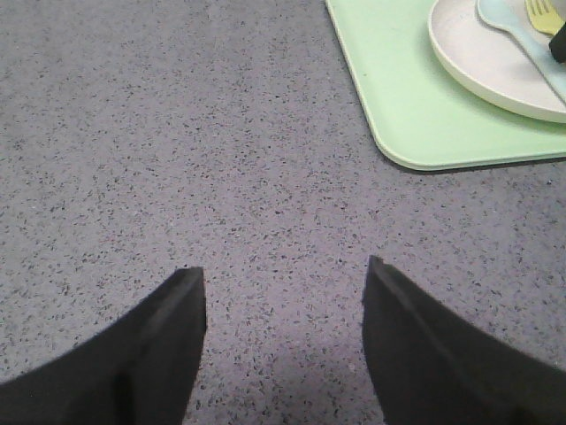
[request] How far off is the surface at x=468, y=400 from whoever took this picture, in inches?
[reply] 2.6 inches.
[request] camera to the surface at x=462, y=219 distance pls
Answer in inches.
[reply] 11.5 inches.
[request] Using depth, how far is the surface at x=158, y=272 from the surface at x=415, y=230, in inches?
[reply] 6.5 inches.
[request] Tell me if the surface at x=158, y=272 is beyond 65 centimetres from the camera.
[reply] No.
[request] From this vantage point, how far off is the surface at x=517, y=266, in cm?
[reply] 27.0 centimetres.
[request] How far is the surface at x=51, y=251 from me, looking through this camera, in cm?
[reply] 27.2 centimetres.
